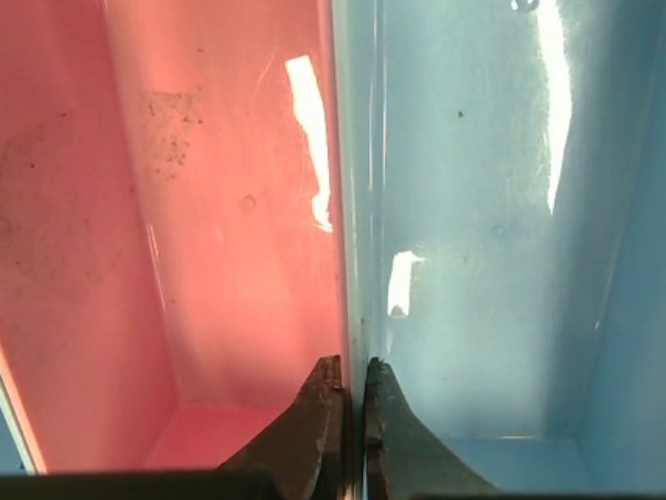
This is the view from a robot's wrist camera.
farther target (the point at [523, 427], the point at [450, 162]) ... The point at [523, 427]
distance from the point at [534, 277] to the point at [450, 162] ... 41 millimetres
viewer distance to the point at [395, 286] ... 178 millimetres
